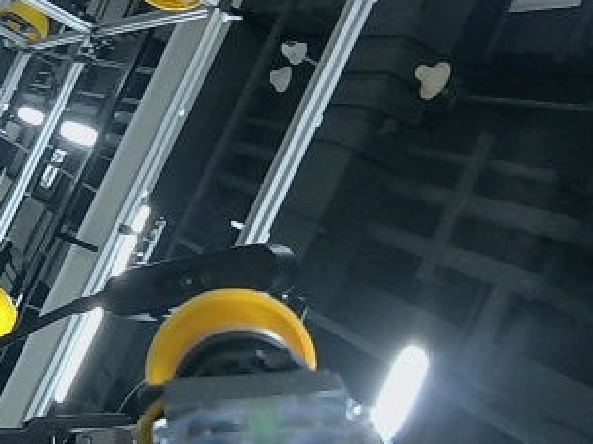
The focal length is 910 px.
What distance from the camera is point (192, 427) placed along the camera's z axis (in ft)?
0.49

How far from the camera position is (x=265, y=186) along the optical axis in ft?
4.42

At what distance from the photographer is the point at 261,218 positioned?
134.6cm

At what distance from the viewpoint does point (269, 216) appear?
1.35m

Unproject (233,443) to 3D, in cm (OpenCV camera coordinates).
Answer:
(-1.0, 3.6, 14.7)

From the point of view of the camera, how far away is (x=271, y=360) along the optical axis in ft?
0.62

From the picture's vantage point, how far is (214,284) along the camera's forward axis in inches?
15.91

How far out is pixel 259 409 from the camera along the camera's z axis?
15.2cm

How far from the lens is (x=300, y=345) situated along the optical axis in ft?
0.66

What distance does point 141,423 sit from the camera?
165mm
